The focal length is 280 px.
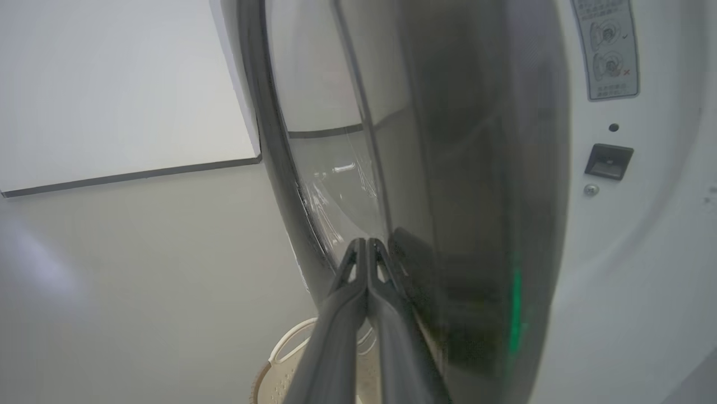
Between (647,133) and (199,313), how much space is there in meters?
0.934

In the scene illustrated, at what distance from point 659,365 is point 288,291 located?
2.410 feet

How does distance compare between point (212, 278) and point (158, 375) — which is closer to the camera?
point (158, 375)

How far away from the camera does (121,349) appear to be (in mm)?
689

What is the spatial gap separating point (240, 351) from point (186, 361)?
0.429ft

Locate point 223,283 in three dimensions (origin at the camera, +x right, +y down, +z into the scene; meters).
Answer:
(-0.411, 0.179, 0.839)

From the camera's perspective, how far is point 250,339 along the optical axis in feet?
2.215

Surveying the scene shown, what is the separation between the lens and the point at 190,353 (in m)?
0.663

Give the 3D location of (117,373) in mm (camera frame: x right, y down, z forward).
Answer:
(-569, 353, 628)

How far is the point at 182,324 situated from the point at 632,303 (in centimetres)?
90.5

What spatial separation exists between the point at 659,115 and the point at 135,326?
104.8cm

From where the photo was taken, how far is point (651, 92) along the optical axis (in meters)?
0.151

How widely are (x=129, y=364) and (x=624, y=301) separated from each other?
0.923 m

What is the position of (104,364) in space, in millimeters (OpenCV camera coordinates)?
(-609, 337, 636)

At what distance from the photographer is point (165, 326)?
2.449ft

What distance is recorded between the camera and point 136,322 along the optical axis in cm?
74.7

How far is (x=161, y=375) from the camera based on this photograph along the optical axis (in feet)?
2.024

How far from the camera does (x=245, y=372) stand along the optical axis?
1.975 ft

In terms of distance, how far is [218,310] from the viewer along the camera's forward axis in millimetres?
764
